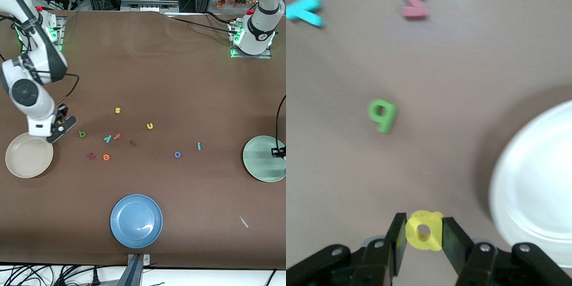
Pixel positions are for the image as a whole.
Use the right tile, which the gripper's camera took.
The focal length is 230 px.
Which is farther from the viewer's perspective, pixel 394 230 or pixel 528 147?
pixel 528 147

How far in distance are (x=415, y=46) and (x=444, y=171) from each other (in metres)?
0.134

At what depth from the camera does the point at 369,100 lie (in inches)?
9.59

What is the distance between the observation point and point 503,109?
0.232 m

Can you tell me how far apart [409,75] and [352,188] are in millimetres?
148

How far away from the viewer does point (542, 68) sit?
0.710 feet

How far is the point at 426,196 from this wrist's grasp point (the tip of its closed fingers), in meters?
0.108

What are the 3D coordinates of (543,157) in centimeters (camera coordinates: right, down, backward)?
(12.1, 1.6, -23.7)

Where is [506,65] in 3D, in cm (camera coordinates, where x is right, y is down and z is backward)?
(7.5, -7.5, -21.9)

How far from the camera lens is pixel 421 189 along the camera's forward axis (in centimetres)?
27.0

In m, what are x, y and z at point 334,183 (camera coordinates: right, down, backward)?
(-0.111, 0.048, -0.279)

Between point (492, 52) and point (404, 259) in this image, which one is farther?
point (404, 259)

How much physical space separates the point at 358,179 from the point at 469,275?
210 mm

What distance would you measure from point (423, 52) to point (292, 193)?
22.8 cm

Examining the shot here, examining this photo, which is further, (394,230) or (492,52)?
(492,52)

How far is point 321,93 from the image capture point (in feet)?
0.809

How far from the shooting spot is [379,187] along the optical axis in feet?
0.900

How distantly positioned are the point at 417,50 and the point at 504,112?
0.106 m

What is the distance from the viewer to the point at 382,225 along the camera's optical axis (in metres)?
0.291

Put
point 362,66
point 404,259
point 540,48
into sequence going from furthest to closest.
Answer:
point 404,259 > point 362,66 > point 540,48

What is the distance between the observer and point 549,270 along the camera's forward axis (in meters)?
0.090

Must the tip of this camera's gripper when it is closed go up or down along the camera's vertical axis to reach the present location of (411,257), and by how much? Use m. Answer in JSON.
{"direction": "down", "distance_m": 0.089}

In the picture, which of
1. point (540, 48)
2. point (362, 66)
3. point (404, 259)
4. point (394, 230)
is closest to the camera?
point (394, 230)

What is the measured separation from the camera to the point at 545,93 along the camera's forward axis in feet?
0.732

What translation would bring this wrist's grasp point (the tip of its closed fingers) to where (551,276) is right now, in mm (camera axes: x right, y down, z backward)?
(49, -8, 77)

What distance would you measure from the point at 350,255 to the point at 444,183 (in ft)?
0.526

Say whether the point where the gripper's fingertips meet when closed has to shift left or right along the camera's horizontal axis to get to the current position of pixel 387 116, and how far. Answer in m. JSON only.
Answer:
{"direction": "left", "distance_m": 0.042}
